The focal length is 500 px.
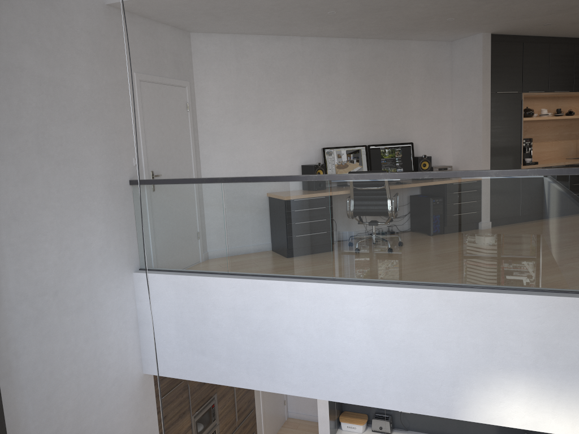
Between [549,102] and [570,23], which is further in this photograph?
[549,102]

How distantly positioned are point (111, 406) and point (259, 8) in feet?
13.3

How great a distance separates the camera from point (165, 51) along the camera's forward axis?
539cm

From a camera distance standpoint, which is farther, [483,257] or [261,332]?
[261,332]

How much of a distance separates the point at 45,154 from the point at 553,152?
7752 mm

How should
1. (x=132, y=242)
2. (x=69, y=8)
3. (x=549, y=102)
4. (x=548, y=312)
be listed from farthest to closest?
(x=549, y=102) > (x=132, y=242) > (x=69, y=8) > (x=548, y=312)

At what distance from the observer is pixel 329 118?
6663mm

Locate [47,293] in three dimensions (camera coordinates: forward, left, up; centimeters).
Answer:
(396, 191, -61)

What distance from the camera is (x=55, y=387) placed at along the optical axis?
404 centimetres

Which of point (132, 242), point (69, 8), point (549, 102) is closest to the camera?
point (69, 8)

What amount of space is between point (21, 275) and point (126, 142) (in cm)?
163

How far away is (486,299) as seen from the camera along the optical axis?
3723 mm

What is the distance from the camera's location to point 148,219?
192 inches

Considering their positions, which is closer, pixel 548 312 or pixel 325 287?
pixel 548 312

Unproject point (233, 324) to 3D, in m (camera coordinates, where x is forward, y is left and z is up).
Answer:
(4.57, 0.51, -0.98)

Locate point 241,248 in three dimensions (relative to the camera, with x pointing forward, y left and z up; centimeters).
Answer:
(454, 44, -29)

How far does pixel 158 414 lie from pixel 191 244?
1.97m

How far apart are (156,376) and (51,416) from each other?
1354mm

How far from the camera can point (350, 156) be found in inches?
264

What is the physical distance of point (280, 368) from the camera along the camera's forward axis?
14.6 feet

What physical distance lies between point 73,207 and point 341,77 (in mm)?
3929

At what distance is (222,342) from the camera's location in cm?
465

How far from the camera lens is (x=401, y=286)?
3.97 meters
